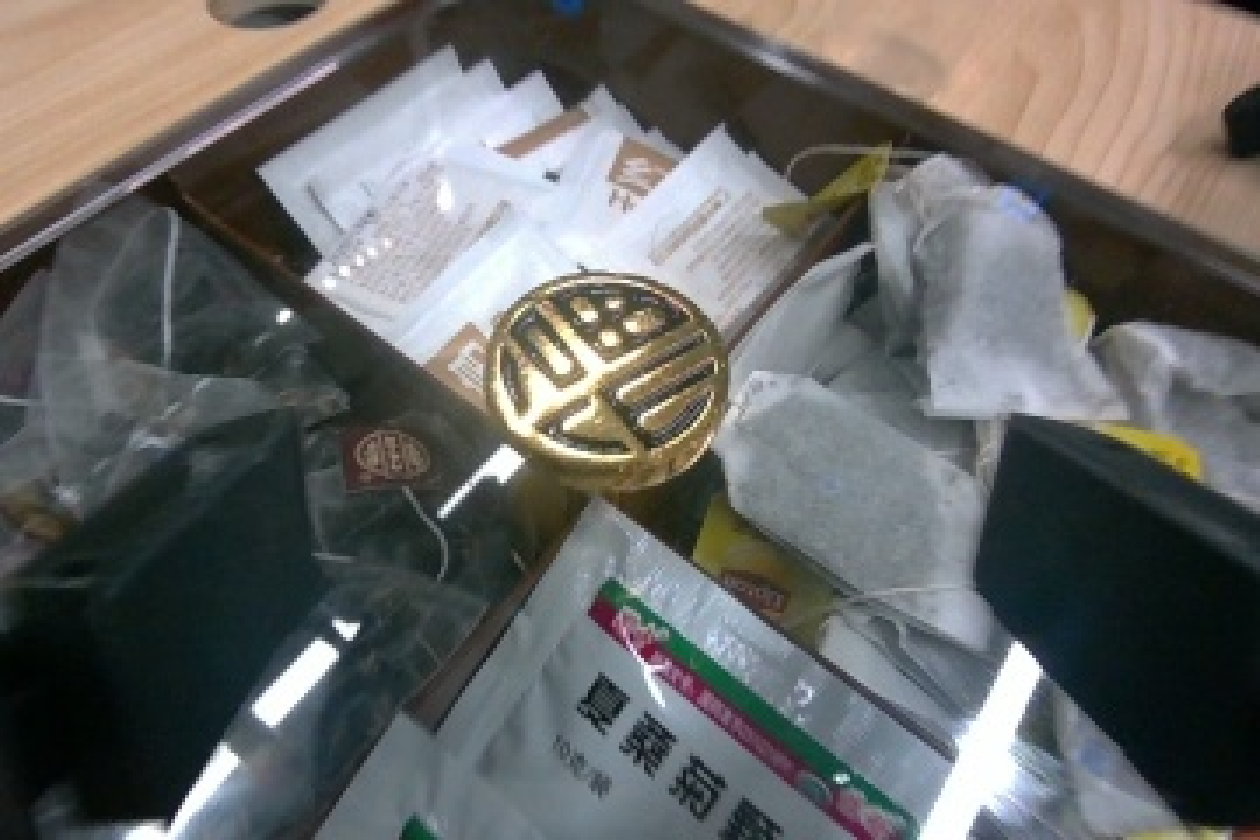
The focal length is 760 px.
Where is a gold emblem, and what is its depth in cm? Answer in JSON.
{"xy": [607, 358], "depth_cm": 10.2}
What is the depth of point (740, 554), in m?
0.151
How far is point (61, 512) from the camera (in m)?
0.126
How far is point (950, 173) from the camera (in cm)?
17.5
